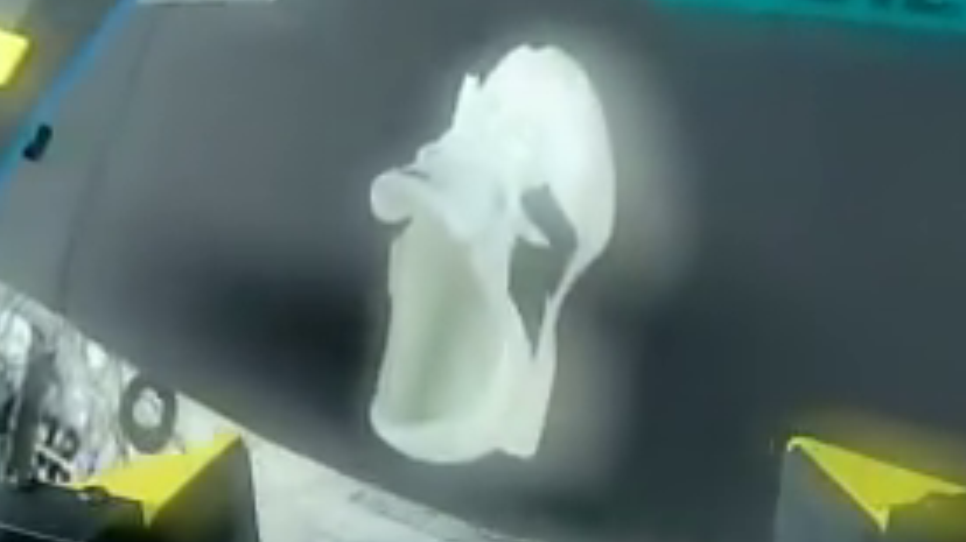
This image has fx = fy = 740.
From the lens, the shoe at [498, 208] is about 0.427 meters away.
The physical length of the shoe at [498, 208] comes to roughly 0.254 meters.
